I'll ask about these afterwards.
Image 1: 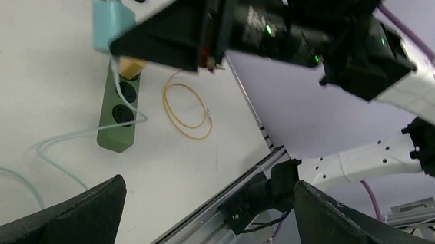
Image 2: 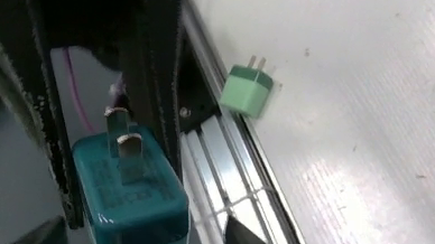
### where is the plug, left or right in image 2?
left

